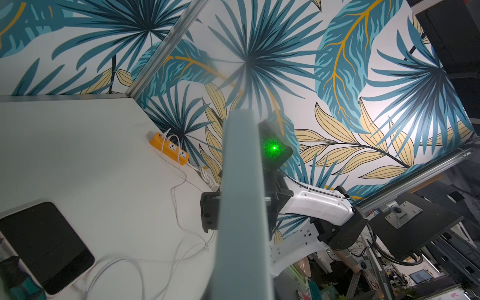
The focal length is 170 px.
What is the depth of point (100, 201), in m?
0.402
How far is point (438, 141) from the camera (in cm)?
63.8
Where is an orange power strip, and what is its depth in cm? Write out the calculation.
Pixel: (170, 148)
Endpoints: (153, 137), (187, 161)
Size in pixels = sqrt((187 - 153)^2 + (161 - 137)^2) = 42 px
Physical size: about 15.8 cm
Depth = focal length * physical size / size in pixels = 170 * 15.8 / 42 = 64.0 cm
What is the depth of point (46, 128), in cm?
40.6
